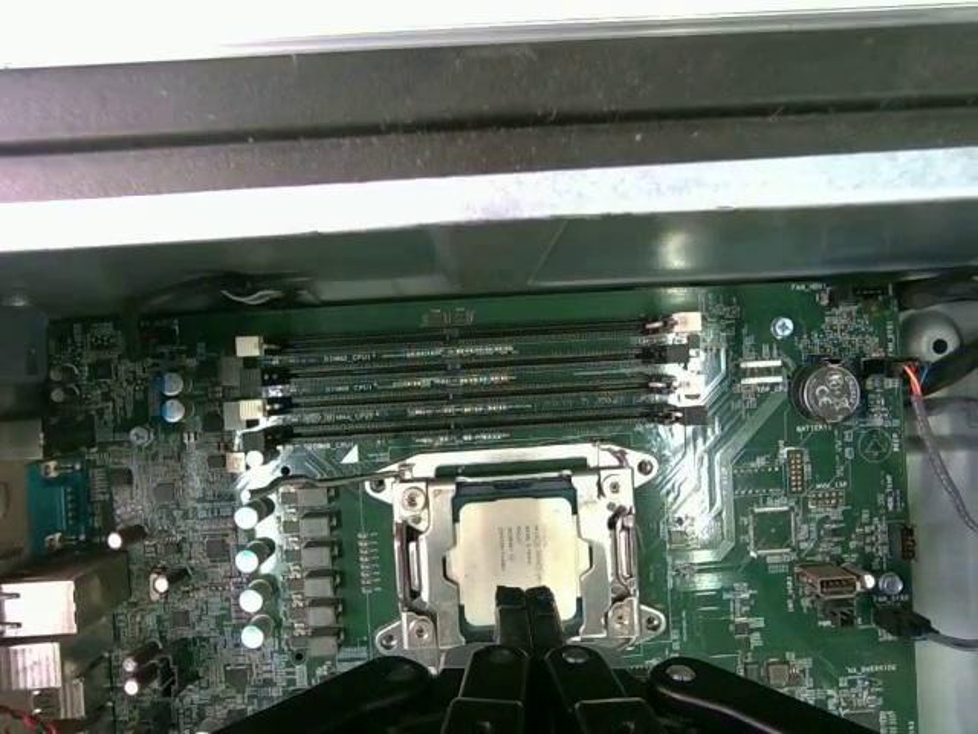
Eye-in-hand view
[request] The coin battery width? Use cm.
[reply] 2.3 centimeters
